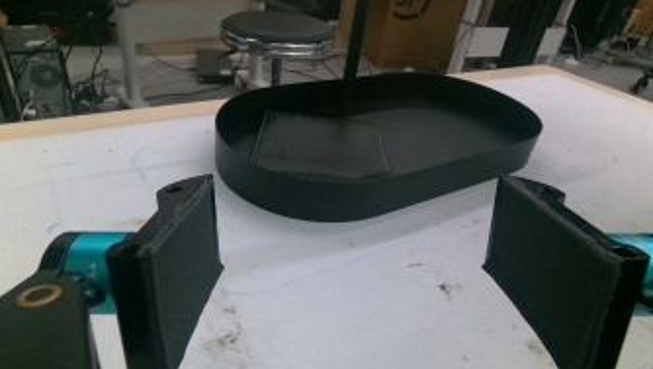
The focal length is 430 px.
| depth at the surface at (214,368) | 0.2 m |
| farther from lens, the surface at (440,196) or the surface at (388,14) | the surface at (388,14) |
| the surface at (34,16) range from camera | 2.2 m |
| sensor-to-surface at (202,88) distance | 2.1 m |
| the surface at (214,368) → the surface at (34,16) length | 2.7 m |
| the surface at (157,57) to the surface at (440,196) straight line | 2.3 m |
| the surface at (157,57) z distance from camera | 2.3 m |
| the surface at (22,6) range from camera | 2.2 m |
